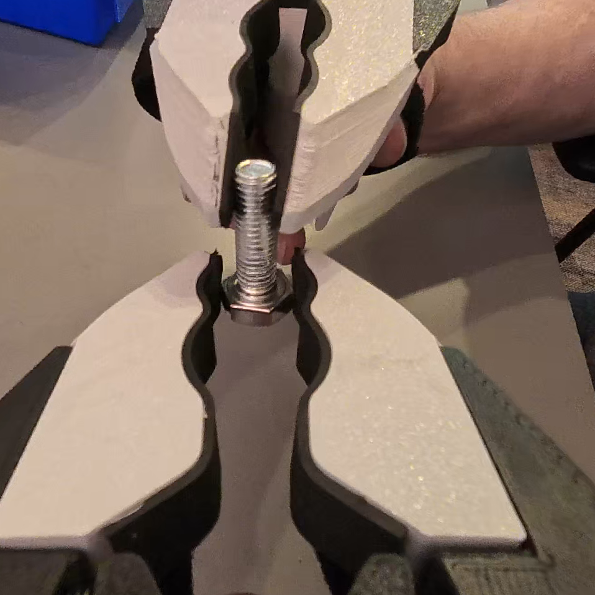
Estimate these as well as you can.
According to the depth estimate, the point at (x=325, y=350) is 3.7 inches from the camera.
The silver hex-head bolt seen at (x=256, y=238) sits 4.3 inches from the camera.
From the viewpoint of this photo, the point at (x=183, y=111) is 4.3 inches away.
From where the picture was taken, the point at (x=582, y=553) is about 2.5 inches away.
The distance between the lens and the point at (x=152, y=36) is 4.9 inches.
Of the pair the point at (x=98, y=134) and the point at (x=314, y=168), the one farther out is the point at (x=98, y=134).
